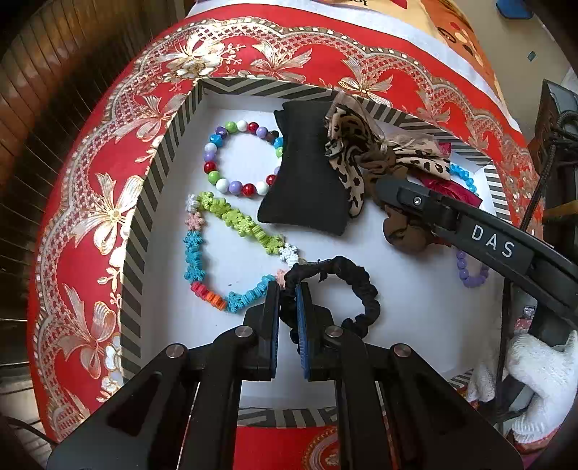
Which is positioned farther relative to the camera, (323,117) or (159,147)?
(323,117)

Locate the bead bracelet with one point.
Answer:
[226, 161]

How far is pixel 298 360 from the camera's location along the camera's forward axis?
12.6 centimetres

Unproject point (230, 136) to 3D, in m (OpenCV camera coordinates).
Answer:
(-0.044, -0.080, 0.162)

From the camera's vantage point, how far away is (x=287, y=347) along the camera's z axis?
0.128m

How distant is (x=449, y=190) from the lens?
0.518 feet

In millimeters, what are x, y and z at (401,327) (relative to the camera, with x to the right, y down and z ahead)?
(86, 67, 141)

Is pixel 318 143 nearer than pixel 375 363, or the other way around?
pixel 375 363

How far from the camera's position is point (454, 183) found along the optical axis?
0.157 metres

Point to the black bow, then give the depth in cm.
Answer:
(307, 181), 12.7 cm

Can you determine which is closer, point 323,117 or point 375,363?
point 375,363

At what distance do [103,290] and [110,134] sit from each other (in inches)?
6.02

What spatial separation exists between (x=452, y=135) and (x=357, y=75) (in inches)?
5.15

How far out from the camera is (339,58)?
0.657ft

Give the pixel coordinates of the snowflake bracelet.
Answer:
[197, 253]

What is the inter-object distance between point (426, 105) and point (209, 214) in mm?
299

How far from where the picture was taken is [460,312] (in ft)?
0.491

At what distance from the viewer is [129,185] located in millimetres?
145

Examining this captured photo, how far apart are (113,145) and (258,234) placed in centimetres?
17.1

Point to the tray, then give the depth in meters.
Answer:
(163, 152), 0.119 meters

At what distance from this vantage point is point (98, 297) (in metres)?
0.118

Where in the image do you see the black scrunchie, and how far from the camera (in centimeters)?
(356, 286), 13.4 centimeters
